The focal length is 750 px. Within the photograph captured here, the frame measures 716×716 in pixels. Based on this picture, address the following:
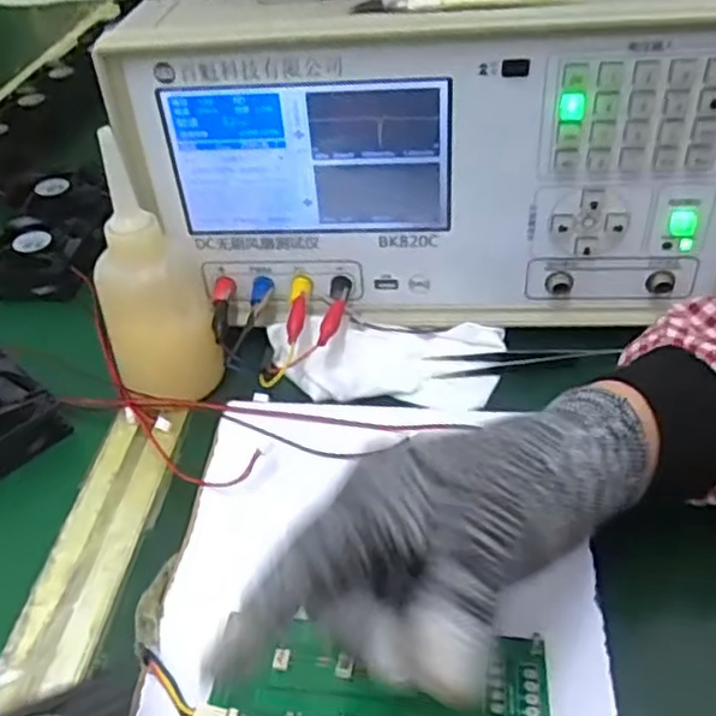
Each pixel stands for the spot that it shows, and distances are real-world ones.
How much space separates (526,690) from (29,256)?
461 millimetres

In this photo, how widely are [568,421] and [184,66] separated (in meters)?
0.268

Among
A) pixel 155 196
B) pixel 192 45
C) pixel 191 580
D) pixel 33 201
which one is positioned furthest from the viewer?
pixel 33 201

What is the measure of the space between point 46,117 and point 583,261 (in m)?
0.603

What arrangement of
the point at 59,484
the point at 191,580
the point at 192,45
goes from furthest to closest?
the point at 59,484
the point at 192,45
the point at 191,580

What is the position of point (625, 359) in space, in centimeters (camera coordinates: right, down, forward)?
(13.1, 0.1, 36.8)

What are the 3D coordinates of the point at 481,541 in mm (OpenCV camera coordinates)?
(39, 58, 238)

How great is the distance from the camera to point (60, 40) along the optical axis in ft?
3.450

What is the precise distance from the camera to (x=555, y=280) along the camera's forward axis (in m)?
0.456

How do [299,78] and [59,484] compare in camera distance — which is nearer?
[299,78]

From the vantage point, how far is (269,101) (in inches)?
15.83

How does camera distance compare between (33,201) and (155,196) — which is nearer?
(155,196)

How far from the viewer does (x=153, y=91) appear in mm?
402

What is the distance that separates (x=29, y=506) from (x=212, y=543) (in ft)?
0.704

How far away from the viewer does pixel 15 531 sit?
51.2cm

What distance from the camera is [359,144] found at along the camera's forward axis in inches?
16.33

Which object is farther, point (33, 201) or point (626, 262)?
point (33, 201)

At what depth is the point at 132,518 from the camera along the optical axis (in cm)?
39.9

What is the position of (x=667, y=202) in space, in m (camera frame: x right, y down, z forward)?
(0.171, -0.086, 0.417)

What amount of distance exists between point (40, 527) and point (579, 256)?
399 millimetres

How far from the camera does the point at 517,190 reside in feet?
1.540

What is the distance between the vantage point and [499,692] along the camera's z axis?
0.300 metres

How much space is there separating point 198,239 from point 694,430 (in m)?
0.298
